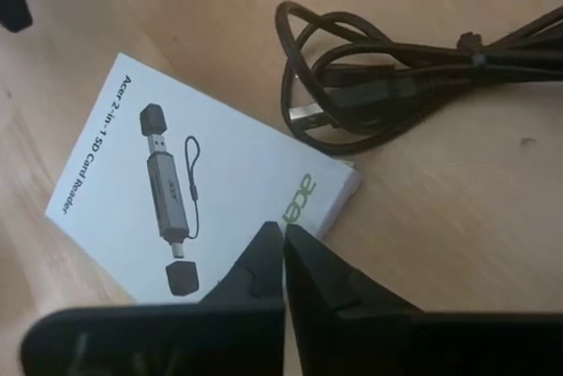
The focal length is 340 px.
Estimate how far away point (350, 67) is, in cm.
11.9
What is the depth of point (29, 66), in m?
0.22
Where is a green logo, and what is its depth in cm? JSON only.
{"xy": [293, 212], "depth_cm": 11.3}
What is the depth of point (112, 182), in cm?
14.3
